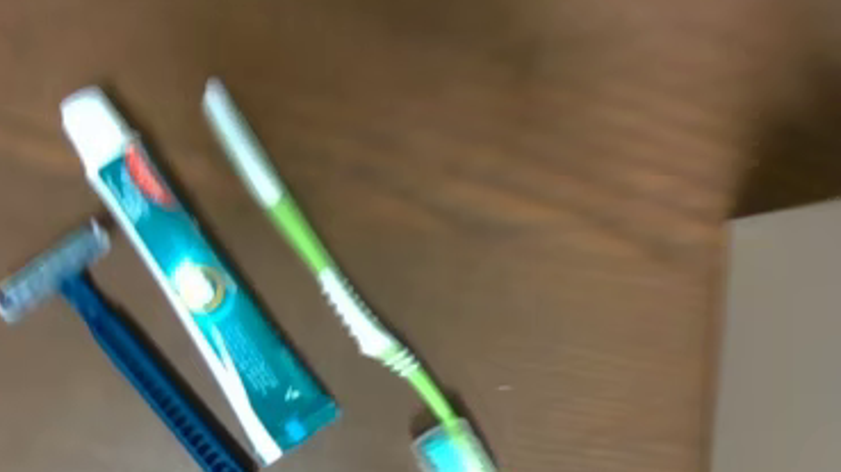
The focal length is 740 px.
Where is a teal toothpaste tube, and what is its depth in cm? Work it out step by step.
Pixel: (283, 407)
Edges: (62, 113), (303, 439)
Apparent size = sqrt((303 - 62)**2 + (439 - 113)**2) = 405 px
True size ~ 15.2 cm
Depth = focal length * true size / apparent size = 740 * 15.2 / 405 = 27.8 cm
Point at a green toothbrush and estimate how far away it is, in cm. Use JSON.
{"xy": [456, 464], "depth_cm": 29.4}
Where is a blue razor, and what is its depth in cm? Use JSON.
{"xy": [55, 272], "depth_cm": 27.7}
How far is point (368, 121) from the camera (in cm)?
30.5
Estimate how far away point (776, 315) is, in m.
0.28
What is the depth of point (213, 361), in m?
0.28
